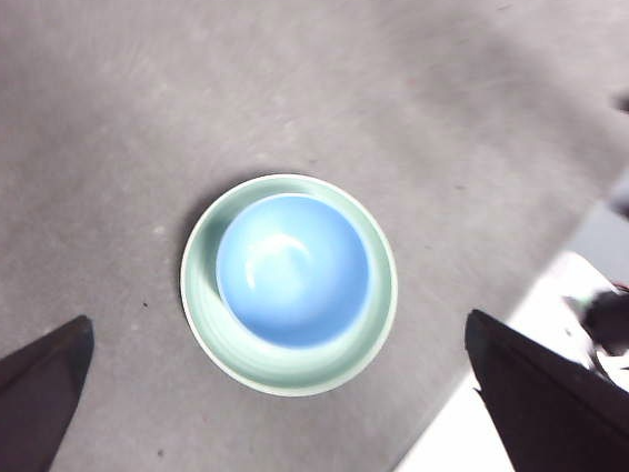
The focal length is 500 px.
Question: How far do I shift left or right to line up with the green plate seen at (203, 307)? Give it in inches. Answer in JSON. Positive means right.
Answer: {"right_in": -2.8}

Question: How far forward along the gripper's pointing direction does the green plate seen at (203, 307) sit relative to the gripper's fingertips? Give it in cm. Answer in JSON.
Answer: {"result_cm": 28.4}

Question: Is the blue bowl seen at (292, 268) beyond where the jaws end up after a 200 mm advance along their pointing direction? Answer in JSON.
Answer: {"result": true}

